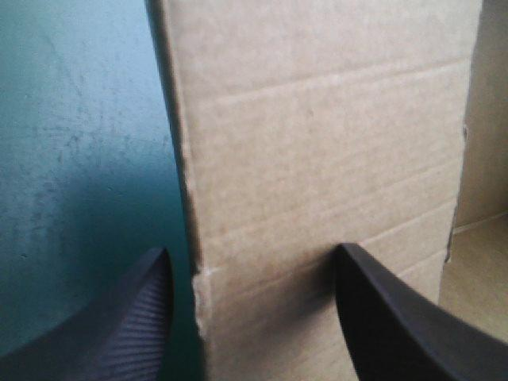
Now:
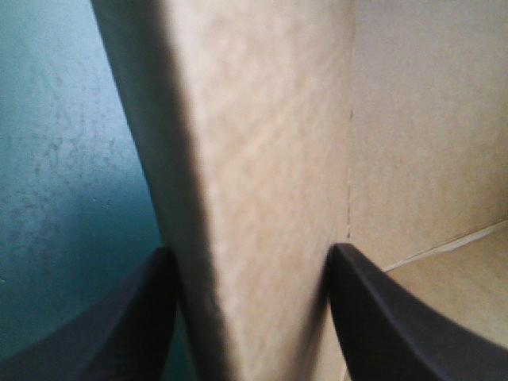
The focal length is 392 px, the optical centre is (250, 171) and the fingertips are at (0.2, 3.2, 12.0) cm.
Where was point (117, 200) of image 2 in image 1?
[129, 191]
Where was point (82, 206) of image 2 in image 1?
[97, 194]
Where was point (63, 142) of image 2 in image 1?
[84, 135]
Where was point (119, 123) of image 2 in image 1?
[133, 121]
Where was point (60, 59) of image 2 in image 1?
[84, 60]
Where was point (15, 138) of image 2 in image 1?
[41, 128]
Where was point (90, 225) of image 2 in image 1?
[104, 212]
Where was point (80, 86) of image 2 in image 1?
[101, 86]
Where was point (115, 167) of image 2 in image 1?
[129, 161]
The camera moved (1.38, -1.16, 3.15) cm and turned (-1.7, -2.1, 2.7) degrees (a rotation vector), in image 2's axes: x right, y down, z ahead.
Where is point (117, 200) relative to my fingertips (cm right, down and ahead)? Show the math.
Match in image 1: (129, 191)
Lens distortion: small
Corrected for the turn = (129, 191) rotated by (1.7, 2.1, -2.7) degrees = (145, 184)
Parallax in x = 145 - 117 = 28 px
Pixels from centre = 145 - 250 = -105 px
Depth = (focal length · move right - pixels from centre · move ahead) / parallax = (392 · 1.38 - (-105) · 3.15) / 28 = (540.96 - (-330.75)) / 28 = 871.71 / 28 = 31.1 cm
Right of the camera = (x - centre x) · depth / focal length = (117 - 250) · 31.1 / 392 = -10.6 cm
Down from the camera = (y - centre y) · depth / focal length = (200 - 171) · 31.1 / 392 = 2.3 cm
From the fingertips = (right, down, depth) - fingertips = (-10.6, 2.3, 31.1) - (0.2, 3.2, 12.0) = (-10.8, -0.9, 19.1) cm
Between the fingers? no
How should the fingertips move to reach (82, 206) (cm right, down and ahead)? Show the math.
Match in image 1: (97, 194)
Lens distortion: small
Corrected for the turn = (97, 194) rotated by (1.7, 2.1, -2.7) degrees = (115, 189)
Parallax in x = 115 - 82 = 33 px
Pixels from centre = 115 - 250 = -135 px
Depth = (focal length · move right - pixels from centre · move ahead) / parallax = (392 · 1.38 - (-135) · 3.15) / 33 = (540.96 - (-425.25)) / 33 = 966.21 / 33 = 29.3 cm
Right of the camera = (x - centre x) · depth / focal length = (82 - 250) · 29.3 / 392 = -12.6 cm
Down from the camera = (y - centre y) · depth / focal length = (206 - 171) · 29.3 / 392 = 2.6 cm
From the fingertips = (right, down, depth) - fingertips = (-12.6, 2.6, 29.3) - (0.2, 3.2, 12.0) = (-12.8, -0.6, 17.3) cm
Between the fingers? no
